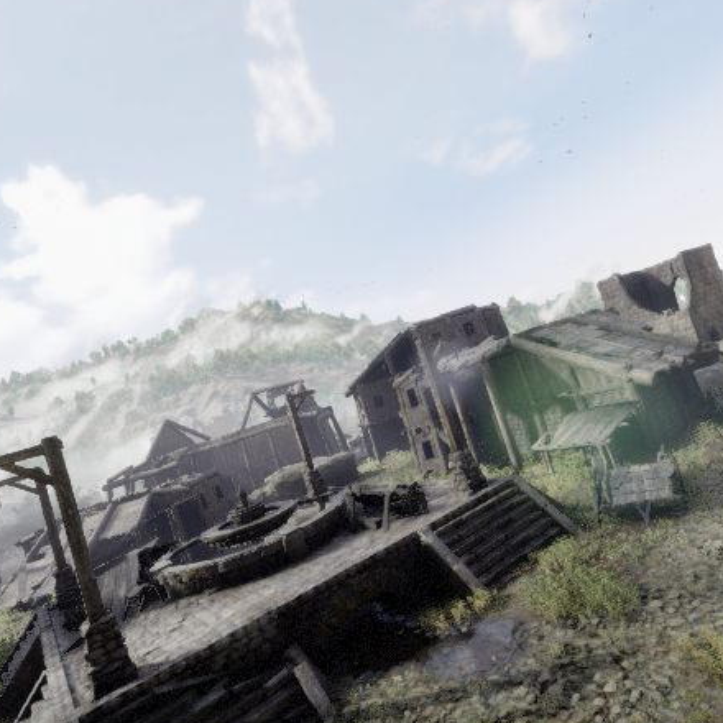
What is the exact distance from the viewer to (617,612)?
9.61m

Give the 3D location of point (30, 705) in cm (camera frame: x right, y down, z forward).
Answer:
(-706, 736, 1158)

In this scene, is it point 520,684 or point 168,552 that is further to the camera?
point 168,552

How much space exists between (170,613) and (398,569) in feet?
19.4

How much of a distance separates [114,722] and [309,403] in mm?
40484

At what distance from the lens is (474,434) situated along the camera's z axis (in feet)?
81.5

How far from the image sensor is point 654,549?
38.5 feet

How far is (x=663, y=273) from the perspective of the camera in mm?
42010

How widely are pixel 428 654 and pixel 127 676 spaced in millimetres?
5668

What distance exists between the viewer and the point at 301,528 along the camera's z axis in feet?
48.9

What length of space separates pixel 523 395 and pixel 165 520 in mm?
22401

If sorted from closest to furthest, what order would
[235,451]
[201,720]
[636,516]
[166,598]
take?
1. [201,720]
2. [636,516]
3. [166,598]
4. [235,451]

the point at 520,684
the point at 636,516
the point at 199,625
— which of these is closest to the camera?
the point at 520,684

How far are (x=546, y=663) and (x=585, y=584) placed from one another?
2.29 m

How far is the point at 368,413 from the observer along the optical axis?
132ft

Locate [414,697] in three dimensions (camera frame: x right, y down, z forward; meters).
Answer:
(0.94, 5.84, 9.28)

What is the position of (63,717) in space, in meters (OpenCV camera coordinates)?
(-5.05, 6.04, 9.19)

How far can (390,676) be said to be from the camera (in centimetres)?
1021

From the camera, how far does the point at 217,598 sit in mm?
13426

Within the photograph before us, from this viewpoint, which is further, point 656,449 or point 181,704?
point 656,449

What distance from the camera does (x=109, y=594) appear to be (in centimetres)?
1562

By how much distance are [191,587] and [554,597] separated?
934 cm

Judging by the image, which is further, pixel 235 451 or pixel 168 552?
pixel 235 451
